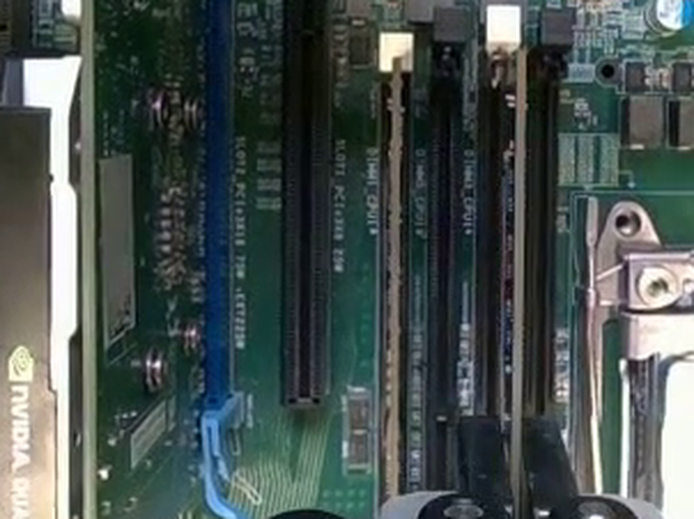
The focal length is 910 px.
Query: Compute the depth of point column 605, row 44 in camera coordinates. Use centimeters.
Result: 18.4 centimeters
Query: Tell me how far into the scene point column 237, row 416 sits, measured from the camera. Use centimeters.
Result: 19.8 centimeters
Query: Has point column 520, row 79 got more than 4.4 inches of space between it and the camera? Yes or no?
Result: Yes
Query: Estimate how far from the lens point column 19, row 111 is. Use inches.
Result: 4.8 inches
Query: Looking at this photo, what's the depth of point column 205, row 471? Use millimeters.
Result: 186 millimeters
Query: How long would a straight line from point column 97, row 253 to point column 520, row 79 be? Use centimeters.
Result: 9.0 centimeters
